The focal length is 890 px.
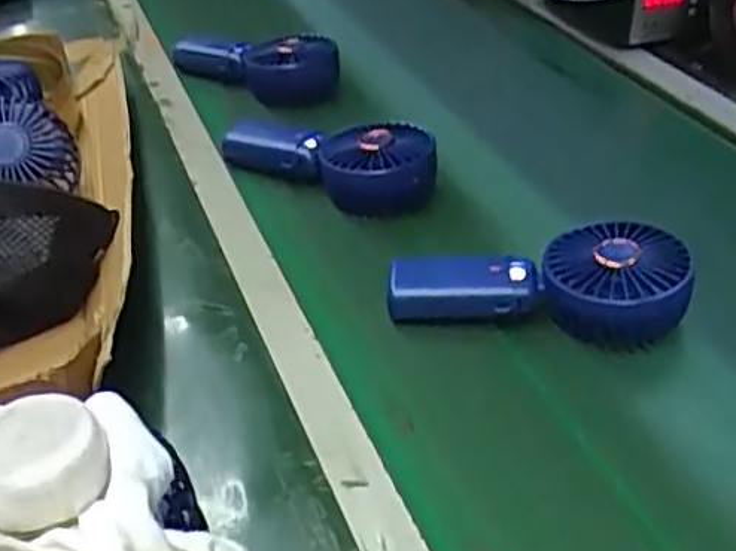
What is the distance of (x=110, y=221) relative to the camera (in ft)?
1.910

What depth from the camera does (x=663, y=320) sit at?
0.532 meters

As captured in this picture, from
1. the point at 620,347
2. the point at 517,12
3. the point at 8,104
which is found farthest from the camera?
the point at 517,12

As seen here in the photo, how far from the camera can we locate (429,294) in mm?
557

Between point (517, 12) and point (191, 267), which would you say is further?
point (517, 12)

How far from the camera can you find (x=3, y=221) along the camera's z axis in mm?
533

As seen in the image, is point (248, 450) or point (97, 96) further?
point (97, 96)

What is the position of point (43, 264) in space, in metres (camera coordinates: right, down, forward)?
(-0.196, -0.007, 0.532)

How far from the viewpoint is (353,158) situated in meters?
0.668

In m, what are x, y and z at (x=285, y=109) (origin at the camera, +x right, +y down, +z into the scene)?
(-0.081, -0.162, 0.869)

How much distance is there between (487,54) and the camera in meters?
1.270

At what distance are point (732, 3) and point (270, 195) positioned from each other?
46.7 cm

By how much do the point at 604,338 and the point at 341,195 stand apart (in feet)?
0.769

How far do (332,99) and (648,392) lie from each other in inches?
19.11

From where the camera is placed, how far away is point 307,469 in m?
0.451

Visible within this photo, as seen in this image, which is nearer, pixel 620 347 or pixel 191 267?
pixel 620 347

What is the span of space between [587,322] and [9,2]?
787 mm

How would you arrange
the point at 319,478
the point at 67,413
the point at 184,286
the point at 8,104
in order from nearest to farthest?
the point at 67,413
the point at 319,478
the point at 184,286
the point at 8,104

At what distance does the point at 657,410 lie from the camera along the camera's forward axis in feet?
1.662

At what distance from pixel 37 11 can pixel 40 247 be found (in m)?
0.631

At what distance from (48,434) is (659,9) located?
2.522 feet

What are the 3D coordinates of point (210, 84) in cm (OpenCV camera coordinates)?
(-15.3, -18.6, 86.6)

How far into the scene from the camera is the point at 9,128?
0.607m
